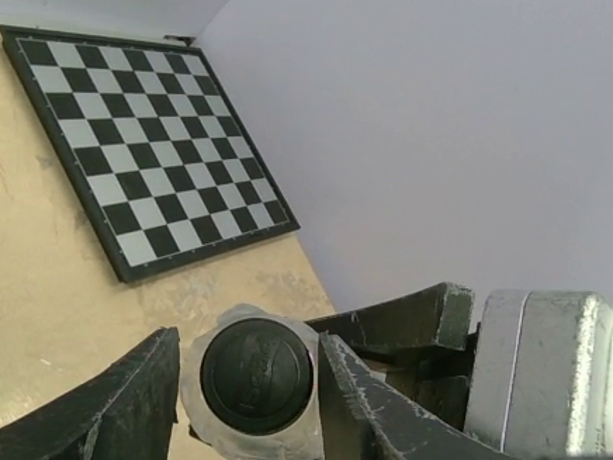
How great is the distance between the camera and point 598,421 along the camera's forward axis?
0.104 meters

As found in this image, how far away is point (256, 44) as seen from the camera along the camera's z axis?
32.67 inches

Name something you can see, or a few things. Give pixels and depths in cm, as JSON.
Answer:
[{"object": "chessboard", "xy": [149, 151], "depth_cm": 64.6}, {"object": "black cap", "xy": [257, 372], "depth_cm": 13.8}]

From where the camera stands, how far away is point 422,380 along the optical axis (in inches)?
7.75

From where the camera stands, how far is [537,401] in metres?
0.109

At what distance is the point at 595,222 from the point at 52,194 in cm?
58.5

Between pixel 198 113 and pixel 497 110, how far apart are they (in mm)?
383

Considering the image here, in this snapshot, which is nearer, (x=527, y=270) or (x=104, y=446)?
(x=104, y=446)

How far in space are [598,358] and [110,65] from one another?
67.6 centimetres

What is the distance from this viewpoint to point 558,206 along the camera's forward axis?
25.26 inches

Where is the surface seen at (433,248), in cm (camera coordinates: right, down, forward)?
(16.5, 2.5, 72.3)

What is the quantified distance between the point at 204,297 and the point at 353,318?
439 millimetres

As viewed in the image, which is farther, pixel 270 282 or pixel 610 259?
pixel 270 282

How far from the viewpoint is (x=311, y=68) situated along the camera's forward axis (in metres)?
0.786

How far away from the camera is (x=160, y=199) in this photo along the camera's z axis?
62.2 centimetres

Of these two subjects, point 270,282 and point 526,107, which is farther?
point 270,282

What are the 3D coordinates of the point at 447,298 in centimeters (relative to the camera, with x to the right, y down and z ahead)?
(4.4, 2.2, 17.2)

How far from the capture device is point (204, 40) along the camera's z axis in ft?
2.893
